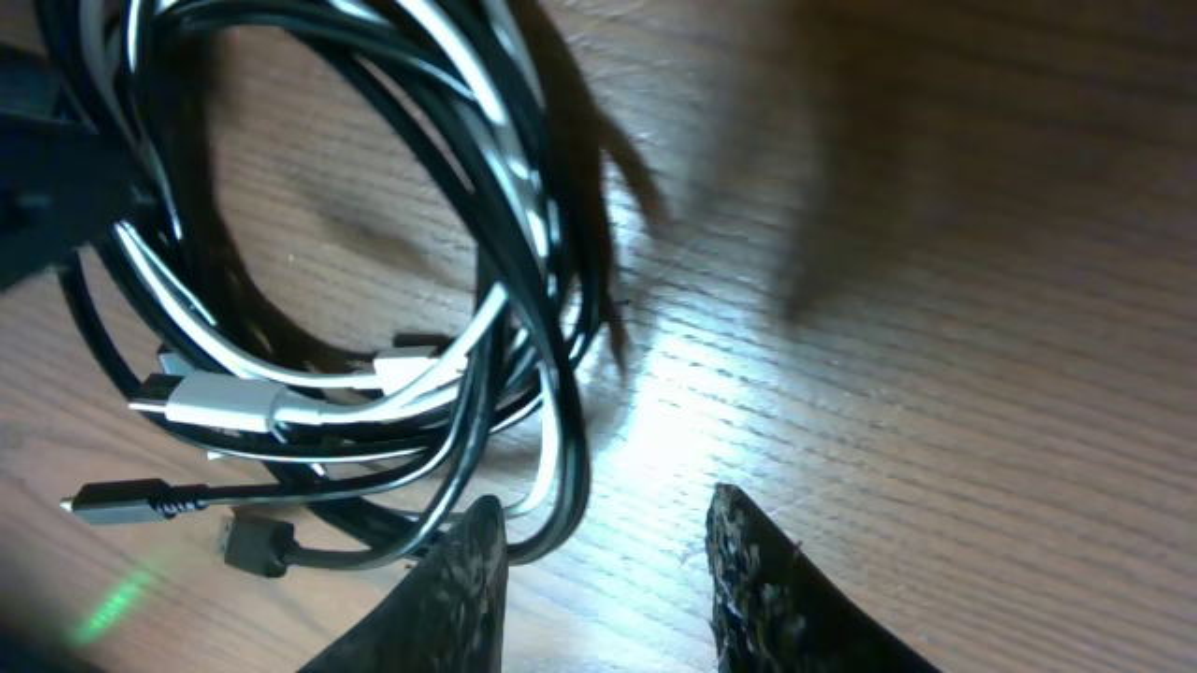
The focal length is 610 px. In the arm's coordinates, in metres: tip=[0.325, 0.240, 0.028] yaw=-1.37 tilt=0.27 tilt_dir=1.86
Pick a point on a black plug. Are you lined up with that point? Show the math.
Black plug: pixel (255, 539)
Going straight down, the gripper lands at: (643, 418)
Error right in the picture ≈ -0.114 m
Error up in the picture ≈ -0.062 m
Picture right, in the arm's axes = (cos(yaw), sin(yaw)) = (cos(-1.37), sin(-1.37)) = (0.199, -0.980)
Picture up, in the arm's axes = (-sin(yaw), cos(yaw)) = (0.980, 0.199)
Move = error right × picture right + error up × picture up = -0.114 × (0.199, -0.980) + (-0.062) × (0.980, 0.199) = (-0.083, 0.099) m
New position = tip + move = (0.325, 0.240) + (-0.083, 0.099) = (0.242, 0.339) m
Length of the move = √((-0.083)² + 0.099²) = 0.129 m
Lined up (within 0.02 m)? 0.129 ≥ 0.02, so no
